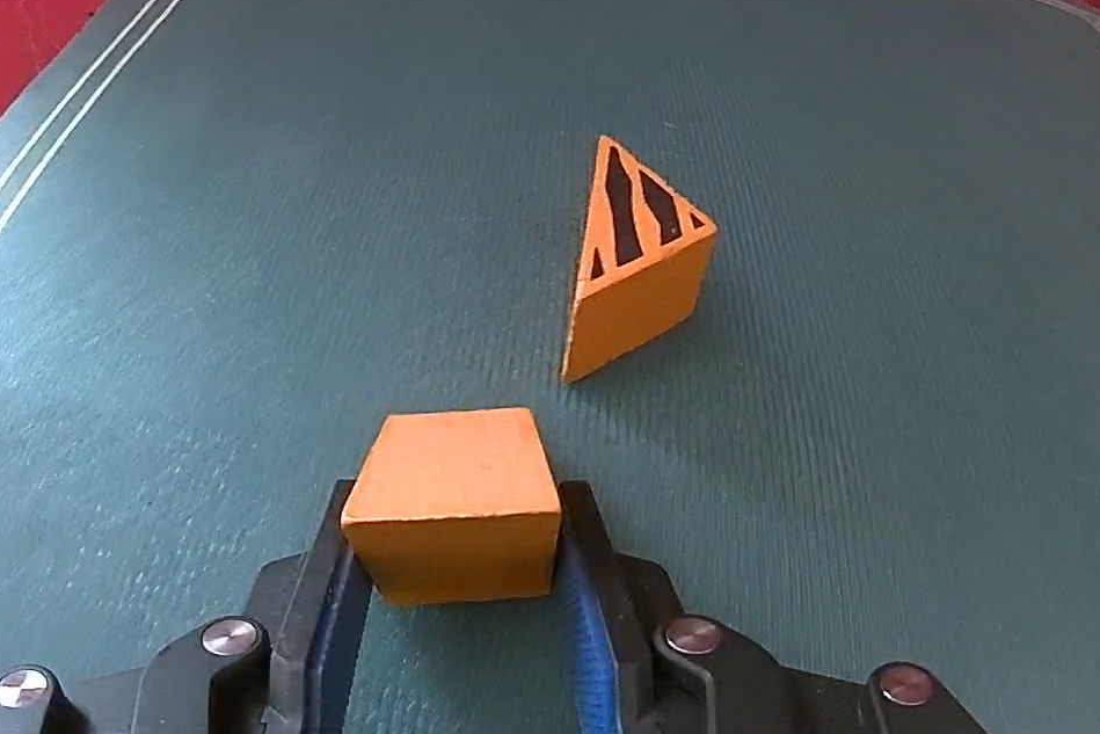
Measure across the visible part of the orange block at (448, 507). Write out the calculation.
Physical span ≈ 3.1 cm
Endpoints: (344, 513), (558, 501)
Apparent span = √((558 − 344)² + (513 − 501)²) = 214 px
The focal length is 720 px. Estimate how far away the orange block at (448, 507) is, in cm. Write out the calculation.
Distance = focal length × physical span ÷ apparent span = 720 × 3.1 ÷ 214 = 10.4 cm
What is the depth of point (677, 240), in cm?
15.0
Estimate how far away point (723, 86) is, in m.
0.25
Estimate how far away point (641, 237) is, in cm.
15.1
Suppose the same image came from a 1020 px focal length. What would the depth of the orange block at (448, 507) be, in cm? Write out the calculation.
Distance = focal length × physical span ÷ apparent span = 1020 × 3.1 ÷ 214 = 14.8 cm
